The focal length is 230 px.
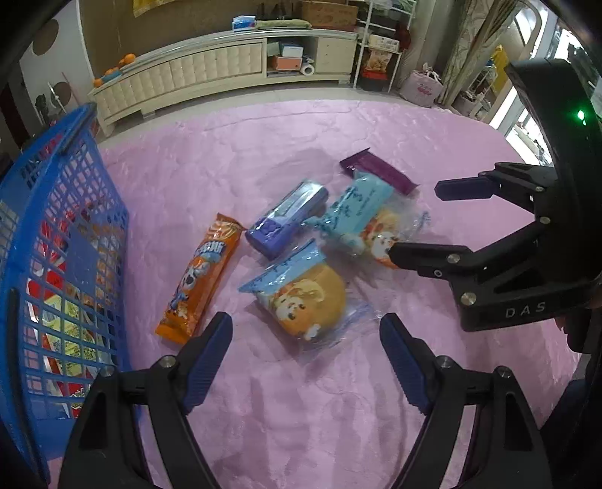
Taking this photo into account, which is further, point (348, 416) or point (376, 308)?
point (376, 308)

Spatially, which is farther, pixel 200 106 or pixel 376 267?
pixel 200 106

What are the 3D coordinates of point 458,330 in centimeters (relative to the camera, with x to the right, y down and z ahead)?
(13.4, 6.9, 16.0)

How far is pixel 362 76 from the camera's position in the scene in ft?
3.874

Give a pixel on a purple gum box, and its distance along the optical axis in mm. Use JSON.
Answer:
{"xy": [290, 218], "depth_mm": 176}

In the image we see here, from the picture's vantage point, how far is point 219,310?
0.156 meters

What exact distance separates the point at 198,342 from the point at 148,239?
14.7 centimetres

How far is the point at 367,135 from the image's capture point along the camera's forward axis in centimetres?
27.3

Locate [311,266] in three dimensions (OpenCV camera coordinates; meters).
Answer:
(0.005, 0.010, 0.154)

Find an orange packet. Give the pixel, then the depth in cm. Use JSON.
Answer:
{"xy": [201, 278], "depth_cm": 14.6}

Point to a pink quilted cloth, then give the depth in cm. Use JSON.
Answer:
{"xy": [301, 414], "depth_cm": 12.6}

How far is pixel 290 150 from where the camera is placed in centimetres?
24.4

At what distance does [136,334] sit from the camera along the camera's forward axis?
0.138 meters

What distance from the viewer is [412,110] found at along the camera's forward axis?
1.108 feet

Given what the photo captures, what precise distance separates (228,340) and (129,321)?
11.3cm

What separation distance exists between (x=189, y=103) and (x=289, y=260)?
1456 millimetres

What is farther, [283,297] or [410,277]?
[410,277]

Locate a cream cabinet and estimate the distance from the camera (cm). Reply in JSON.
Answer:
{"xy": [211, 72], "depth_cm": 93.8}

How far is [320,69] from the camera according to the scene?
1.129 m

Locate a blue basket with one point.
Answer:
(57,226)

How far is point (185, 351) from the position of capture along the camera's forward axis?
7.6 centimetres

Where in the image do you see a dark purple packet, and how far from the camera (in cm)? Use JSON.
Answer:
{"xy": [382, 168], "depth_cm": 23.1}

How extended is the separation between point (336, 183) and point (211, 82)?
133.4 cm
